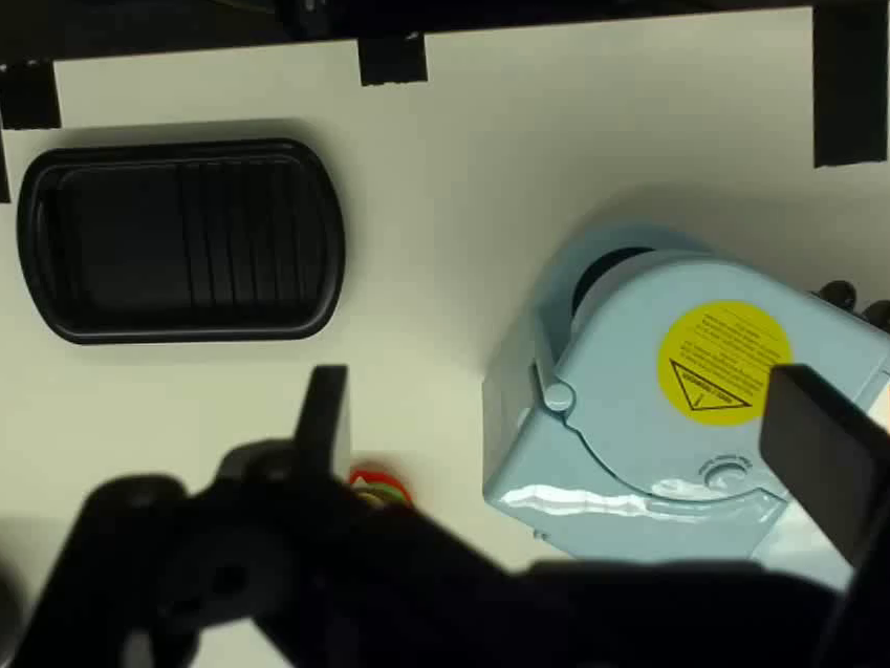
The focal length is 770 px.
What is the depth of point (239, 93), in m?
0.595
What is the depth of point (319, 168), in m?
0.588
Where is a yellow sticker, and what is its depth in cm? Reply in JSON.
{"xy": [723, 346], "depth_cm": 38.9}
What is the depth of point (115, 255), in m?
0.630
